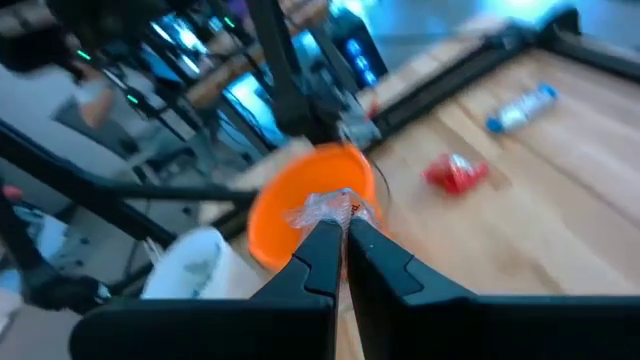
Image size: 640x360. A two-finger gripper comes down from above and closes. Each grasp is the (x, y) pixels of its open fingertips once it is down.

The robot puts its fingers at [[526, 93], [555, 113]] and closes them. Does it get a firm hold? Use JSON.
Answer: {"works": true}

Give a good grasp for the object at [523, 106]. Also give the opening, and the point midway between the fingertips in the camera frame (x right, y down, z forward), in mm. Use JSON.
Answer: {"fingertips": [[510, 101], [530, 133]], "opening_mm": 75, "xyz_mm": [280, -85, 447]}

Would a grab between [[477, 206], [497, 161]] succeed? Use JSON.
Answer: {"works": false, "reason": "misses"}

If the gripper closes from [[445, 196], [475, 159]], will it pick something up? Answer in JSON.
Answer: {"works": true}

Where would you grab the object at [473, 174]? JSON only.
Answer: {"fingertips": [[436, 200], [467, 153]]}

